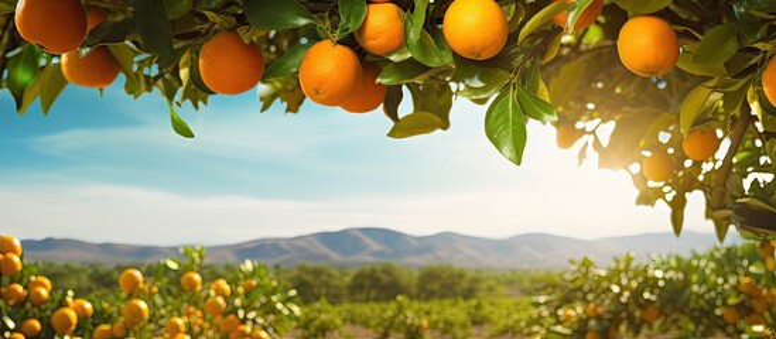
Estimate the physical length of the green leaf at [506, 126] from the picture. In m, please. 0.08 m
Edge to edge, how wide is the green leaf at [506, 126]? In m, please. 0.04 m
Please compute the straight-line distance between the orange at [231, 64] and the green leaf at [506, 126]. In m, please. 0.33 m
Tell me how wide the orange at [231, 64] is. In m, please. 0.07 m
